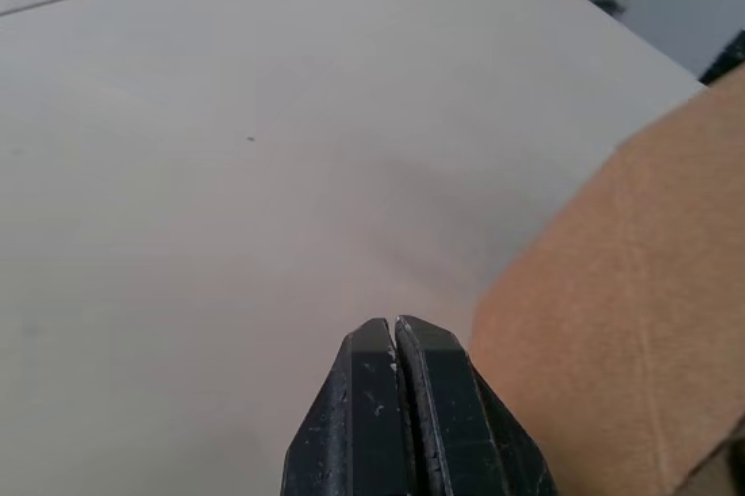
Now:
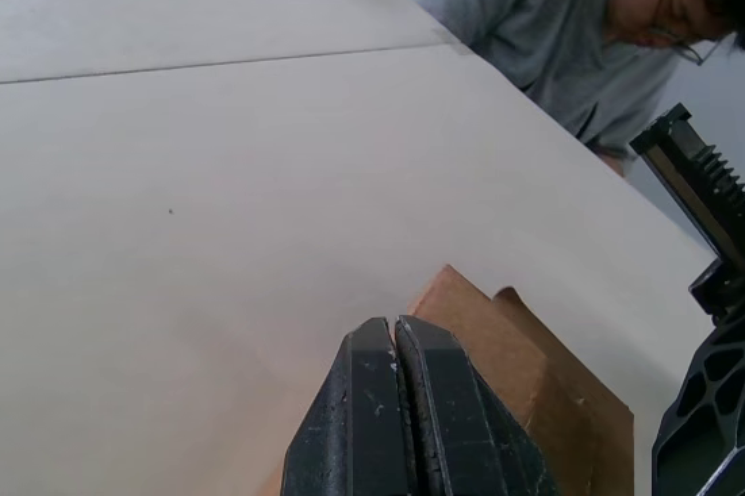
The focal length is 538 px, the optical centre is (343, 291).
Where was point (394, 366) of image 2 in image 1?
on the gripper
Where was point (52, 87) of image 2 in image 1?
[76, 8]
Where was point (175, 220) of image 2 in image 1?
[267, 148]
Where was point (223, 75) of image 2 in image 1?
out of view
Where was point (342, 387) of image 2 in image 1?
on the gripper
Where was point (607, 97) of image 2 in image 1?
out of view
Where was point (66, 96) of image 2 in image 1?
[96, 17]
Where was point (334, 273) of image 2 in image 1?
[441, 182]
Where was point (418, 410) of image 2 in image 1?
on the gripper
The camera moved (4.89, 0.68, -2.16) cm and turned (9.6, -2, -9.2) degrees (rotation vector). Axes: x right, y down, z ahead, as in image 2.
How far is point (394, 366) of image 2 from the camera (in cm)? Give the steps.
Match in image 1: it moves with the camera, so can't triangulate
Depth by eye ≈ 7.4 cm
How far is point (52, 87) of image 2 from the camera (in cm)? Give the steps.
Match in image 1: (76, 8)
Lens distortion: small
With the camera's turn undone = (76, 8) rotated by (-9.6, 2, 9.2) degrees = (155, 84)
Shift in x = 155 - 52 = 103 px
Pixels from centre = 155 - 343 = -188 px
Depth = (focal length × move right - pixels from centre × move ahead) / shift = (538 × 4.89 - (-188) × (-2.16)) / 103 = (2630.82 - 406.08) / 103 = 2224.74 / 103 = 21.6 cm
